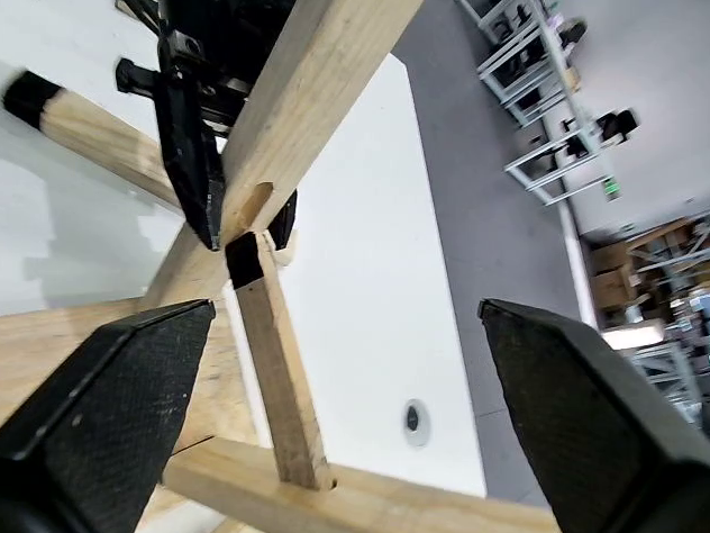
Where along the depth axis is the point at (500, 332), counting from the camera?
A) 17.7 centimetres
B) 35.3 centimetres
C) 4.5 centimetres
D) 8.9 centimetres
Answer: D
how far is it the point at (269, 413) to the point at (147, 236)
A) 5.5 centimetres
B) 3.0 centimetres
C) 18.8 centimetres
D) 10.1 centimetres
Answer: C
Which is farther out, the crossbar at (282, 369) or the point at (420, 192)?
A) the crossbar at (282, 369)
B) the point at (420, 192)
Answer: B
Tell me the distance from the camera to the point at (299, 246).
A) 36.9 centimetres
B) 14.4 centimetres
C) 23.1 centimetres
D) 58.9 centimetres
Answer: A
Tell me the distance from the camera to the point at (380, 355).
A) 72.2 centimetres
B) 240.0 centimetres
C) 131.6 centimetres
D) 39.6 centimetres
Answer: D
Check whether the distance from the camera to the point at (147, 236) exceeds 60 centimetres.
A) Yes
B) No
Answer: B
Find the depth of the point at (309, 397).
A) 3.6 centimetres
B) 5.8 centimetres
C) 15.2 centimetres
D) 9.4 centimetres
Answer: C
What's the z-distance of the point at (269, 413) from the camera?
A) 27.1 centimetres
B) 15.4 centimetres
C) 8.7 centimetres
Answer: B
